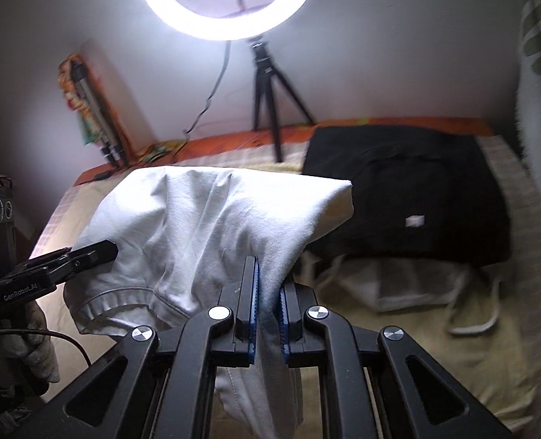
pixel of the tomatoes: not in the image
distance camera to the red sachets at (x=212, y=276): red sachets not found
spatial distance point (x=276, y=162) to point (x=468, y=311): 14 inches
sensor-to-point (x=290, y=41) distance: 14 inches
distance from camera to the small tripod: 15 inches
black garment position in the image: (x=414, y=197)
